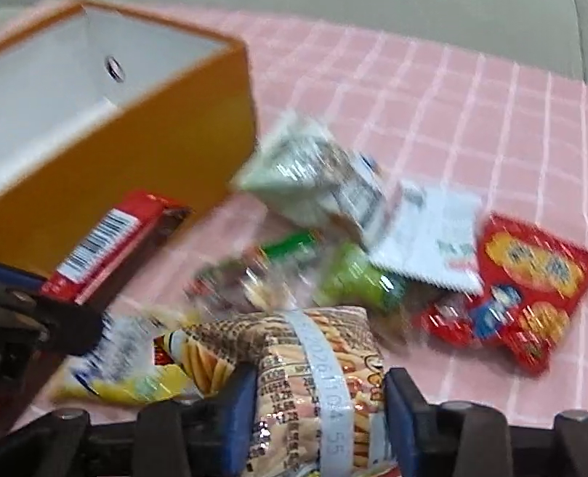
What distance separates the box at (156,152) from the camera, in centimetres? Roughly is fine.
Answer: 32 centimetres.
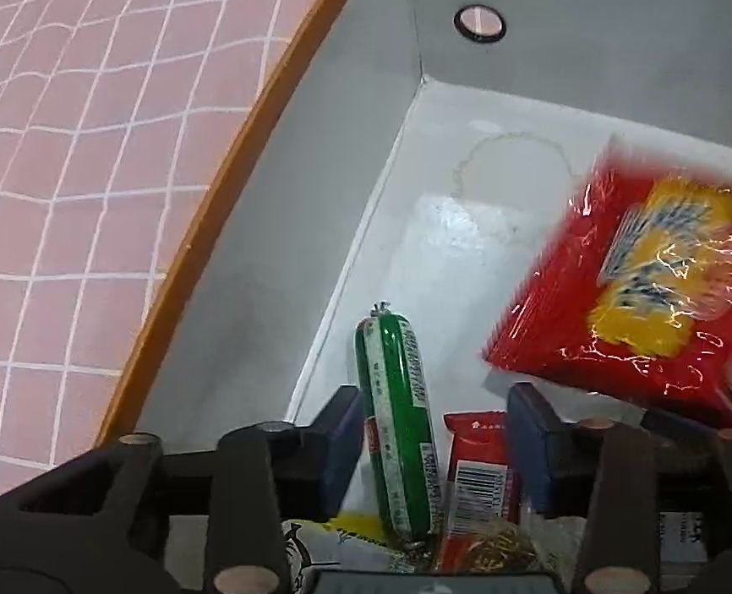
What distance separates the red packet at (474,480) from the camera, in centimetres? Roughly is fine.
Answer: 21 centimetres.
